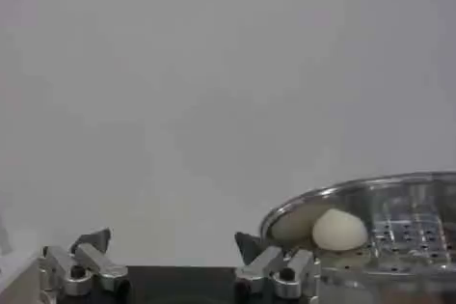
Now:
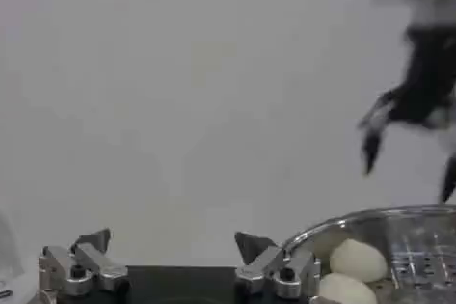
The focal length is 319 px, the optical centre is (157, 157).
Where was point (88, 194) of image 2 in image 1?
[74, 171]
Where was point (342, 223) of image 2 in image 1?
[325, 194]
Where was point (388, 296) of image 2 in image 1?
[368, 263]
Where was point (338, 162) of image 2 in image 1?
[324, 136]
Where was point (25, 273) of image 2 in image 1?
[13, 251]
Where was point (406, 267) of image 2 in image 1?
[385, 235]
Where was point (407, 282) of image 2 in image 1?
[386, 248]
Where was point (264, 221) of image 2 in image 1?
[251, 196]
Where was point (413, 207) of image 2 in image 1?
[394, 177]
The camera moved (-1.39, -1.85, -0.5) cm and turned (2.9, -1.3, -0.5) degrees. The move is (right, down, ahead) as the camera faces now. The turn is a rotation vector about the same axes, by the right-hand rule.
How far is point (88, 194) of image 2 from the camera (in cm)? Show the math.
Match in image 1: (74, 171)
Lens distortion: small
Without the rotation = (74, 171) rotated by (-2.9, 1.3, 0.5) degrees = (81, 186)
Disparity in y = 186 − 194 = -8 px, too small to triangulate
Depth by eye ≈ 74.0 cm
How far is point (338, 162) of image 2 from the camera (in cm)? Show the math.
Match in image 1: (324, 136)
Lens distortion: small
Without the rotation = (324, 136) rotated by (-2.9, 1.3, 0.5) degrees = (333, 154)
Disparity in y = 154 − 162 = -8 px, too small to triangulate
Depth by eye ≈ 65.9 cm
